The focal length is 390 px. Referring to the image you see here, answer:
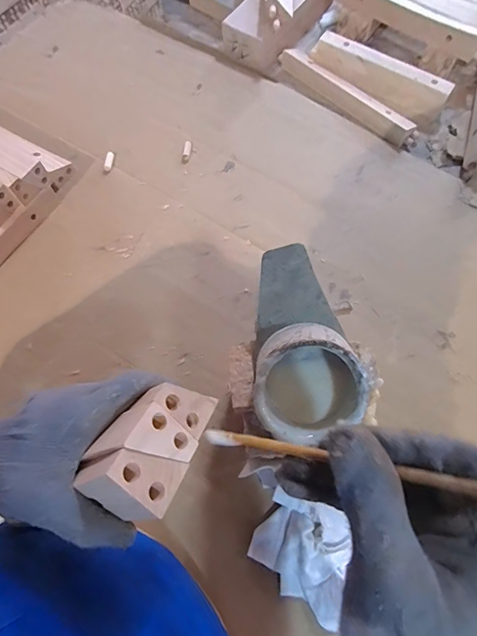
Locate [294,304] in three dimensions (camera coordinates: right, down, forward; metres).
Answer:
(0.046, -0.011, 0.318)

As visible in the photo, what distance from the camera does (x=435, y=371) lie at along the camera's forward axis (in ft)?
1.574

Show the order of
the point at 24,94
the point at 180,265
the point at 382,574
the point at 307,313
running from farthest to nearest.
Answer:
the point at 24,94
the point at 180,265
the point at 307,313
the point at 382,574

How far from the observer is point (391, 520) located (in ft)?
0.477

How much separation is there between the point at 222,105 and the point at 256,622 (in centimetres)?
68.9

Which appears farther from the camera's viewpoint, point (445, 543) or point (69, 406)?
point (69, 406)

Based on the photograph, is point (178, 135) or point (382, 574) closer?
point (382, 574)

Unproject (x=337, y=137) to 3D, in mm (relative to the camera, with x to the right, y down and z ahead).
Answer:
(155, -281, 606)

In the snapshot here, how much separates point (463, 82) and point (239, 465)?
2.312ft

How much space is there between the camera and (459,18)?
23.19 inches

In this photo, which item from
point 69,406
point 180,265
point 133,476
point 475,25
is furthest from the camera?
point 475,25

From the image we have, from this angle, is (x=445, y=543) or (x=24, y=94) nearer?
(x=445, y=543)

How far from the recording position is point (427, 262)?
531mm

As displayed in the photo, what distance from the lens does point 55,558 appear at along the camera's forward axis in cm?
28.3

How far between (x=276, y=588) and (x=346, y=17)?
0.841m

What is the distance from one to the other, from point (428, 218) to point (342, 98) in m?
0.249

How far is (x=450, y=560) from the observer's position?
143 mm

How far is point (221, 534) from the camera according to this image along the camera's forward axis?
41.6 cm

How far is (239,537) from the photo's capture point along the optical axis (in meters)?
0.413

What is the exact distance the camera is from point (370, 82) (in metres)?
0.624

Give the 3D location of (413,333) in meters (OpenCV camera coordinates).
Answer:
(0.225, 0.020, 0.500)

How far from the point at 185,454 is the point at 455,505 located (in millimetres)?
141

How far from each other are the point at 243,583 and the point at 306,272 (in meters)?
0.327
